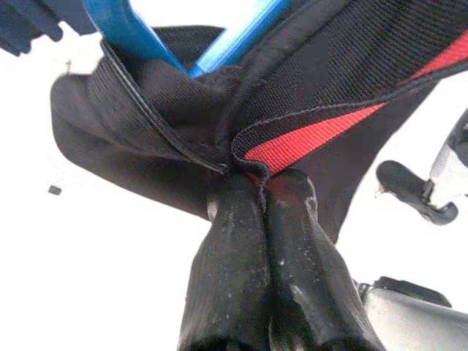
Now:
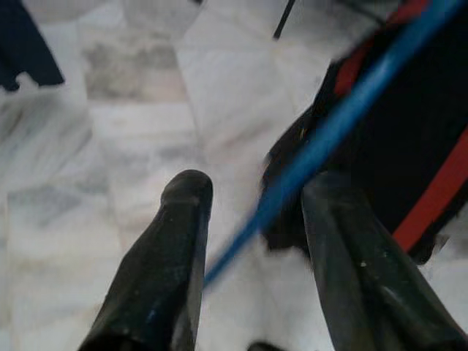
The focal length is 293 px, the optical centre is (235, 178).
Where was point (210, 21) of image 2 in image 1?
out of view
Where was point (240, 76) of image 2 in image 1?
out of view
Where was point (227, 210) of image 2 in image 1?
hidden
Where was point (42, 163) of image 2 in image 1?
hidden
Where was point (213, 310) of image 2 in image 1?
hidden
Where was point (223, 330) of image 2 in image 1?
hidden
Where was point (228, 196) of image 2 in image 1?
hidden
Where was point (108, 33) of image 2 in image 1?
out of view
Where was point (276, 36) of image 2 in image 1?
out of view
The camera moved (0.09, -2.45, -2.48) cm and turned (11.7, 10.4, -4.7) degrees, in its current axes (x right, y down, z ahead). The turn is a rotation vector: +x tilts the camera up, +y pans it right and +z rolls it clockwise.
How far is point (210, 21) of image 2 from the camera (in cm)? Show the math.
Match in image 1: out of view, so can't triangulate
Estimated depth ≈ 104.1 cm
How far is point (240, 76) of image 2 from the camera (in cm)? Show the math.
Match in image 1: out of view, so can't triangulate
Estimated depth ≈ 95.4 cm
